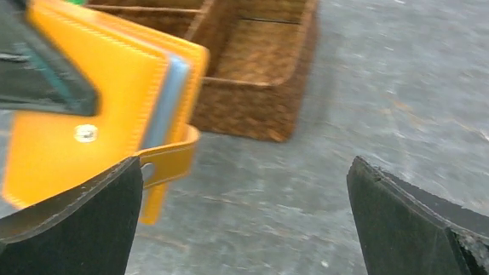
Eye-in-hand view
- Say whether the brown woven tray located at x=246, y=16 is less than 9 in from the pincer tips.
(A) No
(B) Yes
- A
